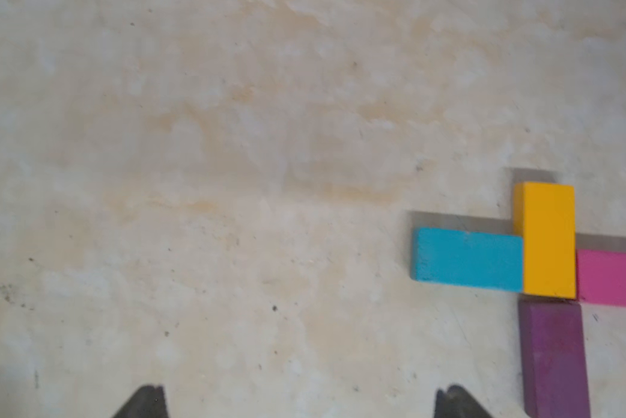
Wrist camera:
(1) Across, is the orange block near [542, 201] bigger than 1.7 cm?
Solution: yes
